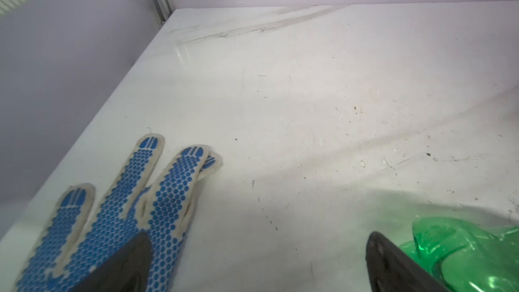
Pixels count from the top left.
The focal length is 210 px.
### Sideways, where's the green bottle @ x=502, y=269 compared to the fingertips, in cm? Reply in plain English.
Measured left/right from the fingertips, the green bottle @ x=502, y=269 sits 12.1 centimetres right.

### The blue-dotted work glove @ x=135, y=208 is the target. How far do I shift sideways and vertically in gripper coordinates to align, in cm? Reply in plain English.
Aligning the claw with the blue-dotted work glove @ x=135, y=208 in gripper coordinates takes 9.1 centimetres left and 3.5 centimetres down.

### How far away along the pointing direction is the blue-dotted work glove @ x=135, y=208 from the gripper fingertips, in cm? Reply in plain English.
Only counting the approach direction, the blue-dotted work glove @ x=135, y=208 is forward of the fingertip plane by 5.4 centimetres.

